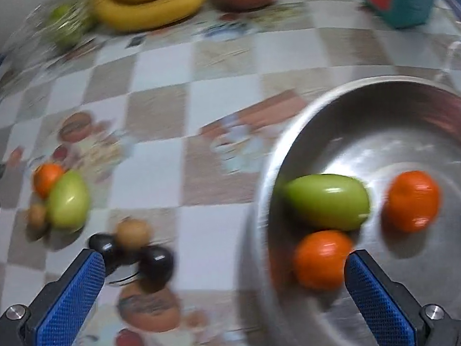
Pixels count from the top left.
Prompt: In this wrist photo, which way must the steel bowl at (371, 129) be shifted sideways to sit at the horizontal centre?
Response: left

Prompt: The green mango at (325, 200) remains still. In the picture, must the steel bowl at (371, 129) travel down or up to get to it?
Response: down

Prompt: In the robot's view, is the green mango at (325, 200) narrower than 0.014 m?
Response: no

